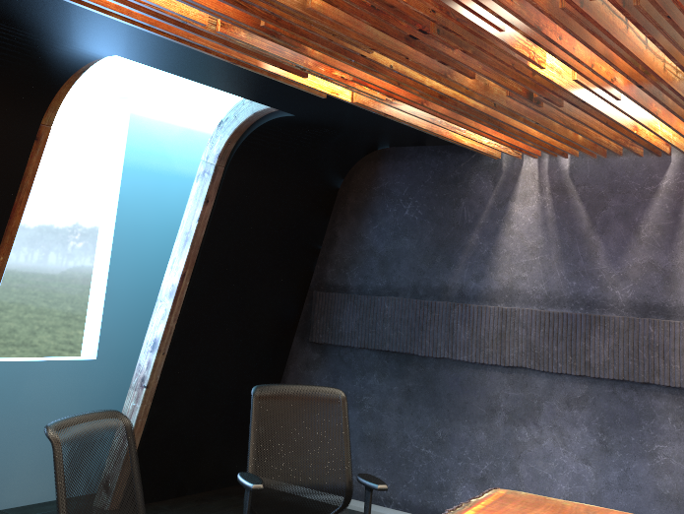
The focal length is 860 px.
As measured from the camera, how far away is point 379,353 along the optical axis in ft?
25.5

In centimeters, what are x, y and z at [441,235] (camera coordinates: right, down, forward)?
(85, -18, 748)

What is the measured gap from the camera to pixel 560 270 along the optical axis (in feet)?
22.5

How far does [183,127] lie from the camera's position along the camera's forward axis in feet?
26.6

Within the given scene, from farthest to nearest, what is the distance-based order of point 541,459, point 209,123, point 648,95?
point 209,123
point 541,459
point 648,95

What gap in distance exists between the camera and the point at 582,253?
6.78 meters

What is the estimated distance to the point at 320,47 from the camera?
4.16 m

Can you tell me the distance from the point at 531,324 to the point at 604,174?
1294 mm

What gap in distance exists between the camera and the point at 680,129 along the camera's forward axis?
18.1 ft

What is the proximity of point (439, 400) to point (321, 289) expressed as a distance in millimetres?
1508

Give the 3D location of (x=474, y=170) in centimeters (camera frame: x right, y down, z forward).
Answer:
(113, -72, 734)

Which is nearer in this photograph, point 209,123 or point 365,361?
point 365,361

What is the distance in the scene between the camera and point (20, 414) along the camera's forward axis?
22.8 feet

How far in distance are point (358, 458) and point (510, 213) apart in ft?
8.07

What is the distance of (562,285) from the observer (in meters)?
6.85

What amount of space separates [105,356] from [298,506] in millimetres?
3158

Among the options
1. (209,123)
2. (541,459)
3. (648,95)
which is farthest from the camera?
(209,123)

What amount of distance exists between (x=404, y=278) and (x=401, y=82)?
10.5 feet

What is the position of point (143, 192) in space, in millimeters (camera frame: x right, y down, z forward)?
(-1776, -571, 7759)

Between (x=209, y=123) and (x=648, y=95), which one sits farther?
(x=209, y=123)

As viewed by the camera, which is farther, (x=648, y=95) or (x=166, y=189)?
(x=166, y=189)

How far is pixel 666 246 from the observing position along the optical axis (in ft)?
21.0

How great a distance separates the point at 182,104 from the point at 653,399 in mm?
4721
